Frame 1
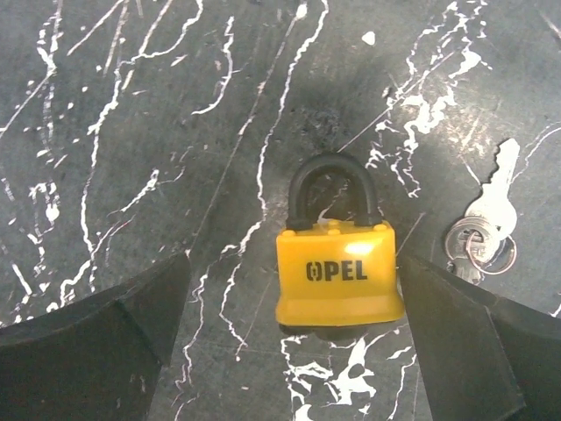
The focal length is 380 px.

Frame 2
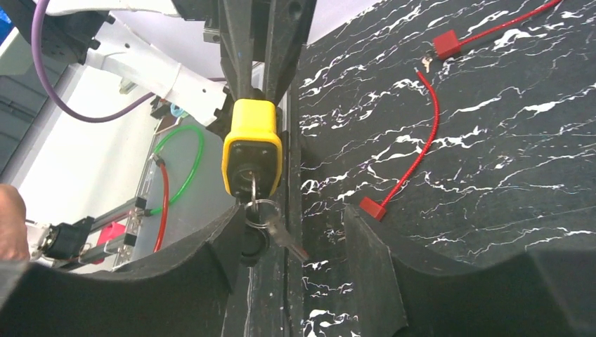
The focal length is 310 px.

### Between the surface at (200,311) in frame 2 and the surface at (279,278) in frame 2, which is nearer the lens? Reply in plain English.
It's the surface at (200,311) in frame 2.

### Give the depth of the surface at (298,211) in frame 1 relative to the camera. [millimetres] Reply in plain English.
150 mm or so.

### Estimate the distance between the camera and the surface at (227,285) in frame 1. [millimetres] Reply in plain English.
178 mm, roughly.

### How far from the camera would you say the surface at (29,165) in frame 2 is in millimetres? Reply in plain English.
That's 1945 mm.

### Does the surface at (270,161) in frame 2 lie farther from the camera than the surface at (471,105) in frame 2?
no

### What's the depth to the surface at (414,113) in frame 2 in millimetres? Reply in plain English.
It's roughly 452 mm from the lens.

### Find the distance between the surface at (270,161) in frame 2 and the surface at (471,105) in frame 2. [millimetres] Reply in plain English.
Somewhere around 360 mm.

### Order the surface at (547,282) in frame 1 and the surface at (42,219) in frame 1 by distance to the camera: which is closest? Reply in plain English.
It's the surface at (547,282) in frame 1.

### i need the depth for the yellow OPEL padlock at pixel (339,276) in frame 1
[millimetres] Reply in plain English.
It's about 136 mm away.

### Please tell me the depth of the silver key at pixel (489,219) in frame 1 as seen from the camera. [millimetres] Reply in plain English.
146 mm or so.

